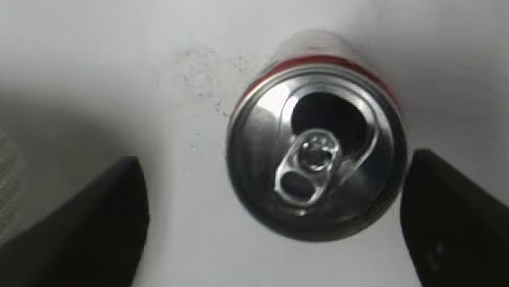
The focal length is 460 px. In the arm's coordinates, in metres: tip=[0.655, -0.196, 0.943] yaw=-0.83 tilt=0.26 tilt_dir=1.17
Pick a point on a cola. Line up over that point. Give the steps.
Cola: pixel (318, 158)
Going straight down, the gripper lands at: (280, 170)
Offset right in the image ≈ 0.012 m
Offset up in the image ≈ 0.004 m
Image right, in the arm's axes = (cos(yaw), sin(yaw)) = (cos(-0.83), sin(-0.83)) = (0.675, -0.738)
Image up, in the arm's axes = (-sin(yaw), cos(yaw)) = (0.738, 0.675)
Move = offset right · image right + offset up · image up = 0.012 · (0.675, -0.738) + 0.004 · (0.738, 0.675) = (0.011, -0.006) m
Goal = tip + move = (0.655, -0.196) + (0.011, -0.006) = (0.666, -0.202) m
Length of the move = √(0.011² + (-0.006)²) = 0.013 m
Lined up before moving (within 0.02 m)? 0.013 < 0.02, so yes
